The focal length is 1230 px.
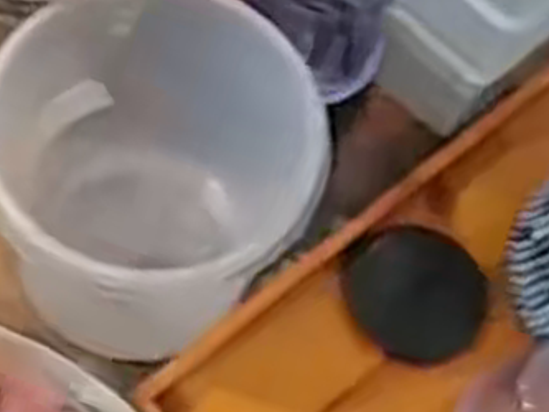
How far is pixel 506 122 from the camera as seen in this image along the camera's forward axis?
79.4 cm

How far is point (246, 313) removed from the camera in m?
0.729

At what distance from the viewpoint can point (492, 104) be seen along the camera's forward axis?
0.792 meters

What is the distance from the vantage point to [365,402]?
0.732 m

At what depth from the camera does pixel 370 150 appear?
83.3 cm

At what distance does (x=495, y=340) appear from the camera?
2.464ft

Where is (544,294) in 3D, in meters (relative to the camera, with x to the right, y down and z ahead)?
(0.153, 0.051, 0.729)

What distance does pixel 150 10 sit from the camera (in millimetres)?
706

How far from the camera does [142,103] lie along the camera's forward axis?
2.454ft

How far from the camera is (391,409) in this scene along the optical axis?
2.400 feet
